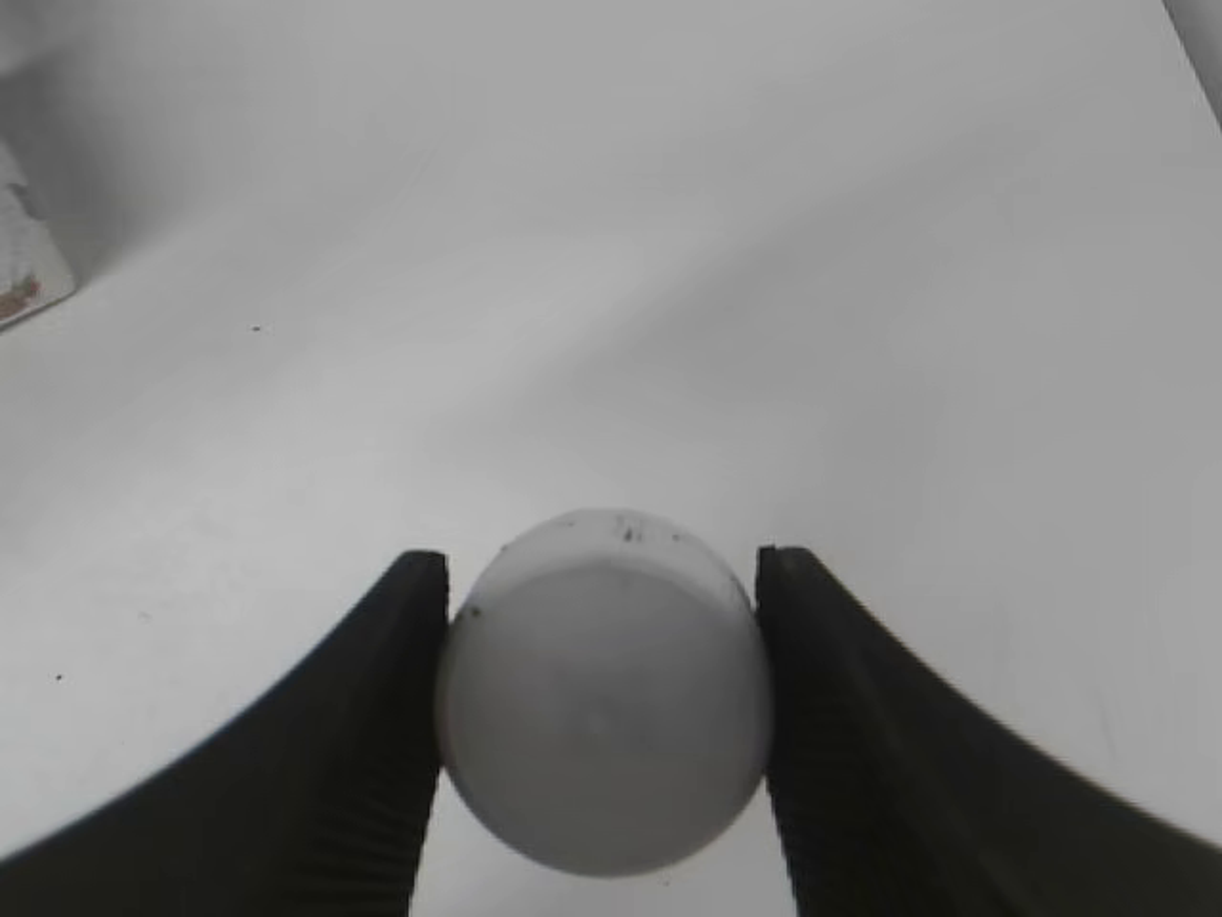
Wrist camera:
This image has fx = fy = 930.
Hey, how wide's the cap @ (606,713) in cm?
about 3.8 cm
